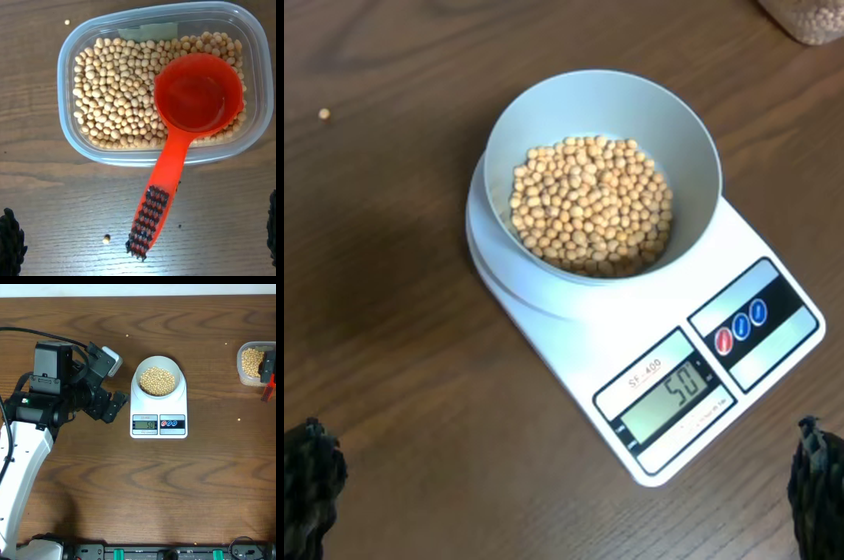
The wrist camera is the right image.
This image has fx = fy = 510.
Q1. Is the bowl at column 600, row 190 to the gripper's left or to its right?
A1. Right, that's it.

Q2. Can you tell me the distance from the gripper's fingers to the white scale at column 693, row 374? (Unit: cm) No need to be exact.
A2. My estimate: 21 centimetres.

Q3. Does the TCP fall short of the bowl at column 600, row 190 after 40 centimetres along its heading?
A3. no

